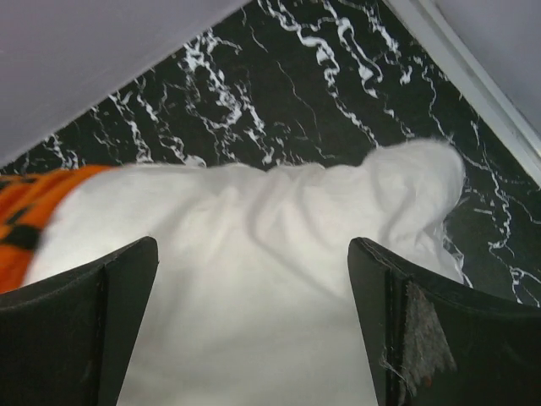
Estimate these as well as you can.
What is the depth value of pixel [366, 121] in centimeters?
Answer: 39.3 cm
What is the depth value of pixel [368, 119] in centimeters?
Answer: 39.3 cm
What is the depth value of pixel [392, 19] in centimeters?
Answer: 41.3 cm
